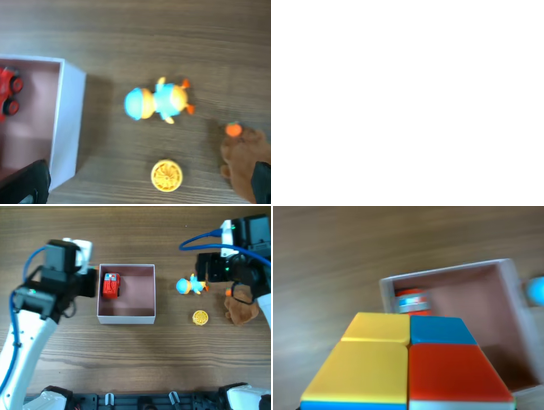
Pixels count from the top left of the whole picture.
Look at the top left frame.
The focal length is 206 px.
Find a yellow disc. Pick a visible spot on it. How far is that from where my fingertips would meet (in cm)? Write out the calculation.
Where the fingertips would meet: at (151, 170), depth ~ 9.5 cm
Yellow disc: at (166, 174), depth ~ 34.1 cm
Ahead = object depth - fingertip depth = 34.1 - 9.5 = 24.6 cm
Right of the fingertips ~ 2.4 cm
Down from the fingertips ~ 9.7 cm
Distance = sqrt(ahead**2 + right**2 + down**2) = sqrt(24.6**2 + 2.4**2 + 9.7**2) = 26.6 cm
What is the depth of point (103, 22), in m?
0.403
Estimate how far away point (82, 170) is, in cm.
37.3
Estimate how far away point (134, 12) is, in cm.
40.2
